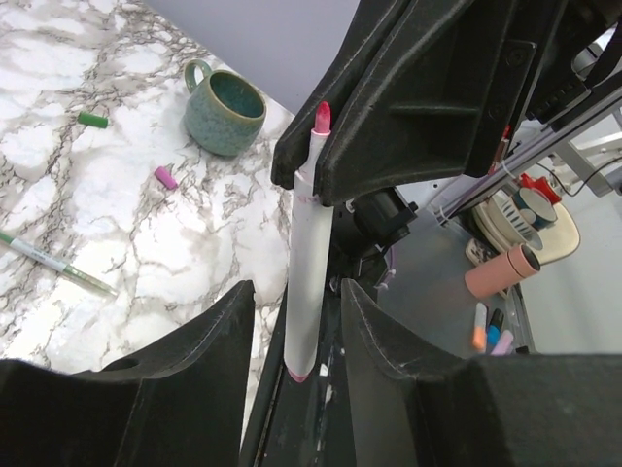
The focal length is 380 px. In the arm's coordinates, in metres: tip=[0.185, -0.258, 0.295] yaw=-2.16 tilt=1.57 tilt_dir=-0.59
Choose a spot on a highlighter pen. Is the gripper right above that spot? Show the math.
Highlighter pen: at (312, 218)
Spot straight below the gripper: (126, 429)
Offset right in the picture ≈ -0.020 m (measured in the arm's xy plane; from this camera angle, the point appears right of the landing spot)
Offset up in the picture ≈ -0.005 m (measured in the arm's xy plane; from this camera angle, the point appears above the landing spot)
Picture right, in the arm's axes = (cos(yaw), sin(yaw)) = (cos(-2.16), sin(-2.16)) = (-0.556, -0.831)
Picture up, in the arm's axes = (-sin(yaw), cos(yaw)) = (0.831, -0.556)
Move = offset right · picture right + offset up · picture up = -0.020 · (-0.556, -0.831) + (-0.005) · (0.831, -0.556) = (0.007, 0.019) m
Target = tip + move = (0.185, -0.258) + (0.007, 0.019) = (0.192, -0.239) m
Length of the move = √(0.007² + 0.019²) = 0.02025 m
Lined up (within 0.02 m)? 0.02025 ≥ 0.02, so no
